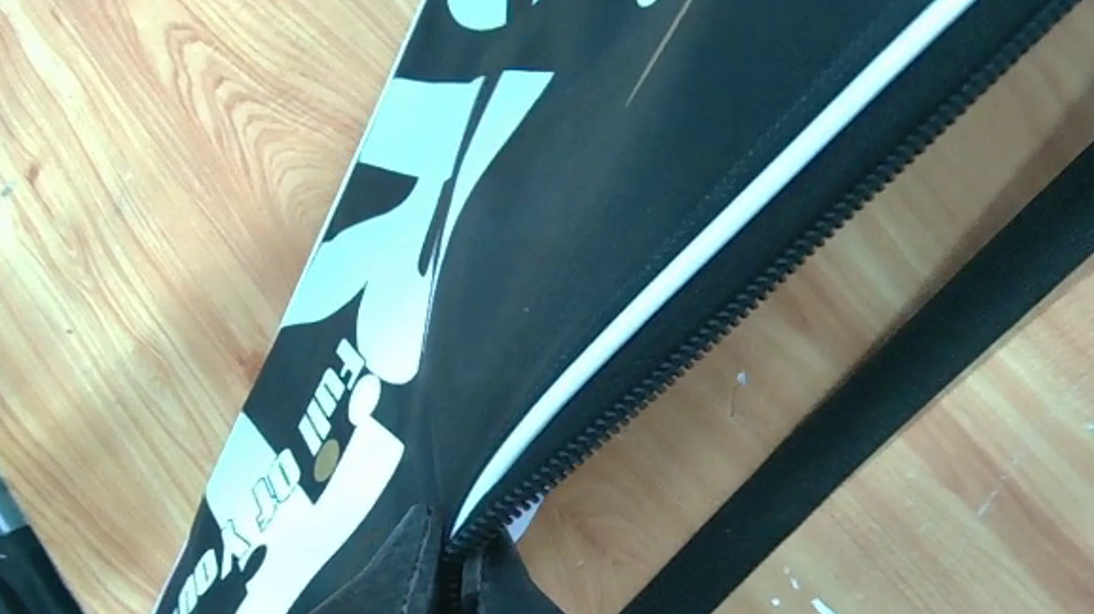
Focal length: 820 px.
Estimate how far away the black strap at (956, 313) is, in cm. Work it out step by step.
True size: about 1.9 cm
Edge pixels: (938, 295), (988, 346)
Size in pixels = sqrt((988 - 938)^2 + (346 - 295)^2) = 71 px
Distance from the camera = focal length * true size / size in pixels = 820 * 1.9 / 71 = 21.9 cm
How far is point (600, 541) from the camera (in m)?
0.25
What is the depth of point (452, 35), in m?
0.24
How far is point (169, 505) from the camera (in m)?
0.29
